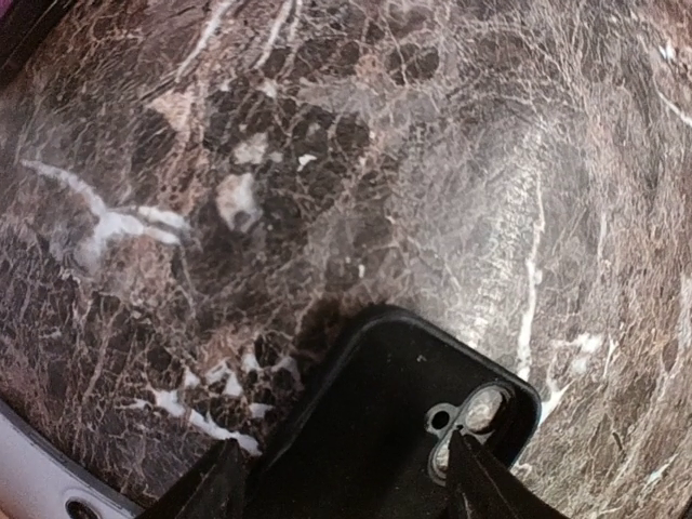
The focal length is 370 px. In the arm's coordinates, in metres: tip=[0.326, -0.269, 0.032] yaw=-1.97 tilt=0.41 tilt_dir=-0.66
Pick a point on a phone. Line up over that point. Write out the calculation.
Phone: pixel (361, 451)
Where the gripper would land: (341, 436)
Error right in the picture ≈ 0.007 m
Error up in the picture ≈ -0.006 m
Picture right, in the arm's axes = (cos(yaw), sin(yaw)) = (cos(-1.97), sin(-1.97)) = (-0.389, -0.921)
Picture up, in the arm's axes = (-sin(yaw), cos(yaw)) = (0.921, -0.389)
Move = error right × picture right + error up × picture up = 0.007 × (-0.389, -0.921) + (-0.006) × (0.921, -0.389) = (-0.008, -0.004) m
Target = tip + move = (0.326, -0.269) + (-0.008, -0.004) = (0.318, -0.273) m
Distance to move = √((-0.008)² + (-0.004)²) = 0.009 m
Lined up before moving (within 0.02 m)? 0.009 < 0.02, so yes
